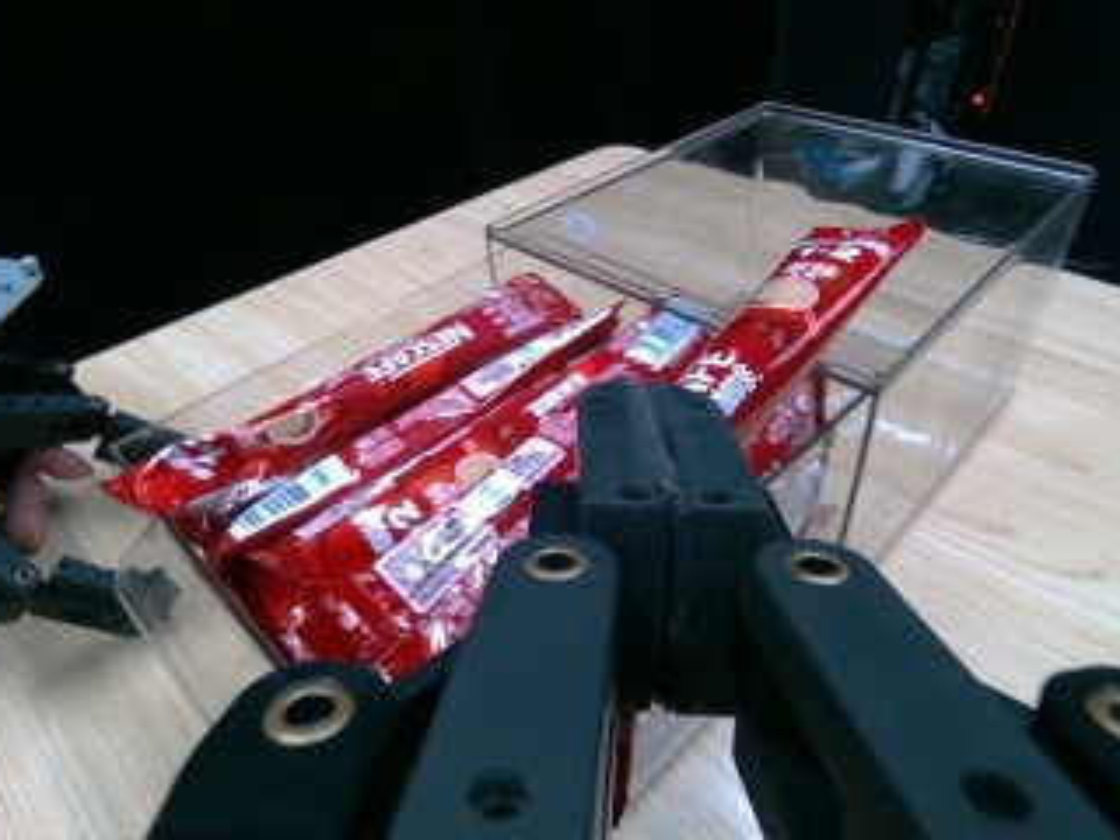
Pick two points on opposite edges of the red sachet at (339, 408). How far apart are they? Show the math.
Actual span ≈ 14.5 cm
Endpoints: (140, 508), (563, 297)
Apparent span = √((563 − 140)² + (508 − 297)²) = 473 px
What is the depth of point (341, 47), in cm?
99.0
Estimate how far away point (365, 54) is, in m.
1.019
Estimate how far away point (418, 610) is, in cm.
15.7
